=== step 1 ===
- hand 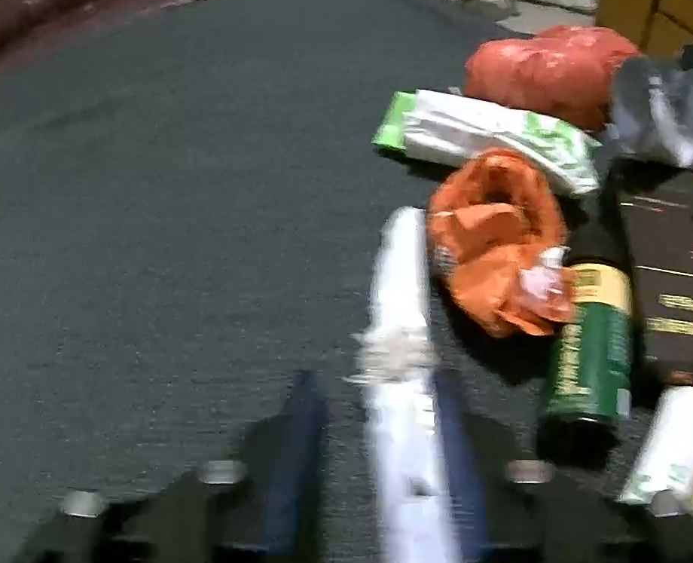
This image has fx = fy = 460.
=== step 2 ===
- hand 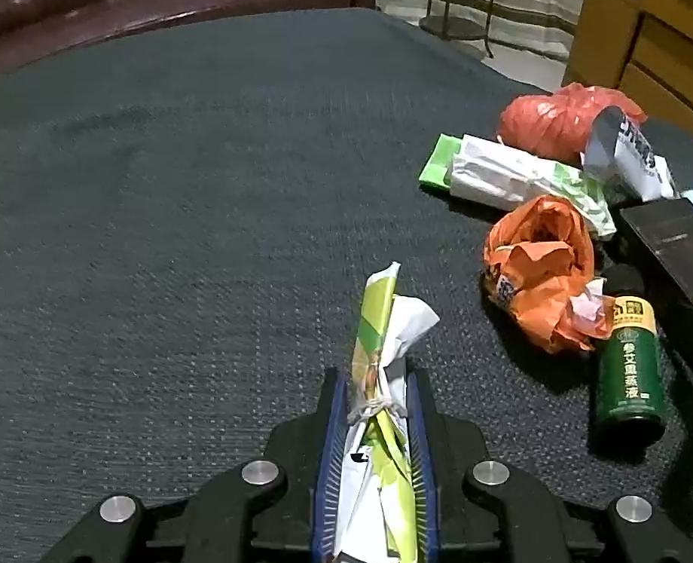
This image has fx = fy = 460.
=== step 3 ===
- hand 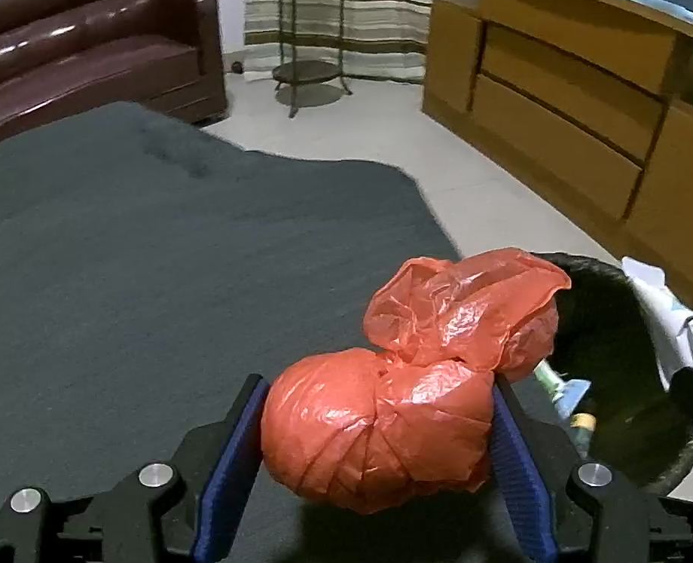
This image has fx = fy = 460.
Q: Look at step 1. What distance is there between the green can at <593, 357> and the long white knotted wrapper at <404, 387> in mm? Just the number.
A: 49
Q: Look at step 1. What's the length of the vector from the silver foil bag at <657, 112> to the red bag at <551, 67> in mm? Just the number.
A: 59
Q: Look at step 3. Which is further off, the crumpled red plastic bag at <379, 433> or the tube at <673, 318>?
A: tube
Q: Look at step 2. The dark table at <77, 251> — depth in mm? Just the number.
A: 182
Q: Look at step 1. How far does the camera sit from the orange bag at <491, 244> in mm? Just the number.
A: 122
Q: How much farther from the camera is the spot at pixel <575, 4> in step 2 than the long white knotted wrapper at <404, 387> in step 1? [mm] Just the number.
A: 1480
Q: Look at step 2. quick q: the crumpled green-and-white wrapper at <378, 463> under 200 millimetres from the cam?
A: yes
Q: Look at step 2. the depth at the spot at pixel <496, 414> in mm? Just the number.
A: 139
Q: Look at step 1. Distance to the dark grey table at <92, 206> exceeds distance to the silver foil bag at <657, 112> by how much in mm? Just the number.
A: 72
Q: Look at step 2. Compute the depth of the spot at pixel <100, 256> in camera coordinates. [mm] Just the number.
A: 180
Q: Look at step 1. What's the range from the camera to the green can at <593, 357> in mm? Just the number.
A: 105
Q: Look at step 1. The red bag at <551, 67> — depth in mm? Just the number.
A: 166
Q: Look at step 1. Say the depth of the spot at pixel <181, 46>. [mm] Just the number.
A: 326
